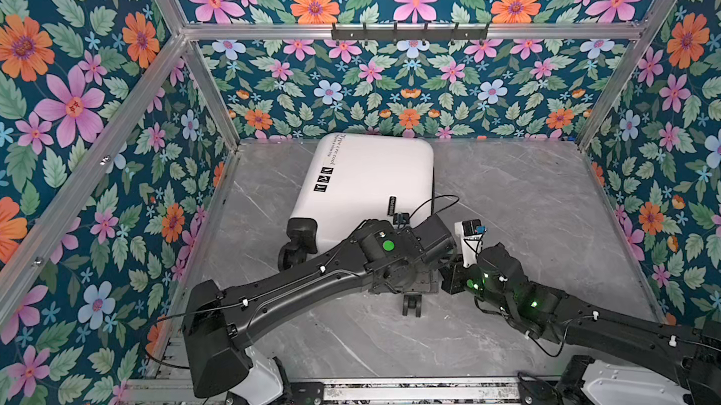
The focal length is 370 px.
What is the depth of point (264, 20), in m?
0.933
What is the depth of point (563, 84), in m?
1.097
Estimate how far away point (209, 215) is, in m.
1.097
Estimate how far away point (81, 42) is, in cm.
66.9
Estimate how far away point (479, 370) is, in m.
0.795
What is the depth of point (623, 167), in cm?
106.4
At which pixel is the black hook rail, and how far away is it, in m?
(365, 35), 0.935 m
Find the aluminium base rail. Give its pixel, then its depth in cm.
(448, 403), 76.1 cm
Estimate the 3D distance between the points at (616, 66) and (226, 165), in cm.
123.1
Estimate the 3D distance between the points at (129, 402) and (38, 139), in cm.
56.3
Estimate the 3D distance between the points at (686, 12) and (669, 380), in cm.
79.6
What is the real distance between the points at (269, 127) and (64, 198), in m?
0.658
